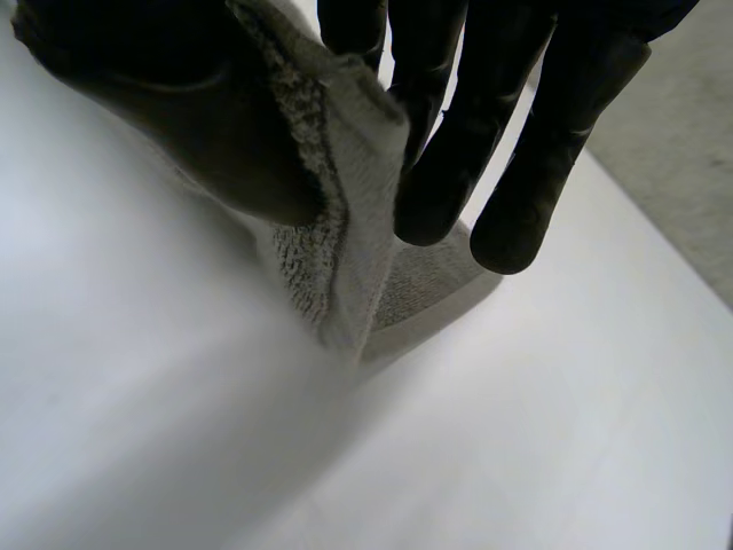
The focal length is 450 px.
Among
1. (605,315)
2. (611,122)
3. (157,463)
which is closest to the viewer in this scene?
(157,463)

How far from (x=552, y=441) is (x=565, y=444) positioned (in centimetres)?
1.3

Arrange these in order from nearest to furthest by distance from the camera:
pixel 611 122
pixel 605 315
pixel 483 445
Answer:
pixel 483 445, pixel 605 315, pixel 611 122

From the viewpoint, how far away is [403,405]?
0.301m

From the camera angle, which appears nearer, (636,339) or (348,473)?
(348,473)

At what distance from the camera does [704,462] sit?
16.48 inches

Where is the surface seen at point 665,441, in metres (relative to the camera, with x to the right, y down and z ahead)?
(0.276, 0.155, 0.407)

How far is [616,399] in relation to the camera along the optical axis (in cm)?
40.8

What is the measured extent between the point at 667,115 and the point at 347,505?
646 mm

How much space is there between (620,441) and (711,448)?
13.6 cm

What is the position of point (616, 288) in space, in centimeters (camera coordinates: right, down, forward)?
(29.3, 2.0, 51.7)

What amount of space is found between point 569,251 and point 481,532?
0.344 metres

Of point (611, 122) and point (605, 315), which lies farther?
point (611, 122)

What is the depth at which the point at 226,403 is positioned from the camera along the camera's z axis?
25.3cm

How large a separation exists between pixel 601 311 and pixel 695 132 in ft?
1.026

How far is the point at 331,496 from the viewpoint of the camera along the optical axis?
0.249m

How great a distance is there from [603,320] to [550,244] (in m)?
0.097

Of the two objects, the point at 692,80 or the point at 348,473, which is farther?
the point at 692,80

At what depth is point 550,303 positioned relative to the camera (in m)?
0.443

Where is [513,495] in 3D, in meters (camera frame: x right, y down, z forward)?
(0.101, 0.150, 0.300)

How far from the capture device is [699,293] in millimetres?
607

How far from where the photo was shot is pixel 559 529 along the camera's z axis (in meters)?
0.301

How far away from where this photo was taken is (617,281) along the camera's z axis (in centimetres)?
52.7
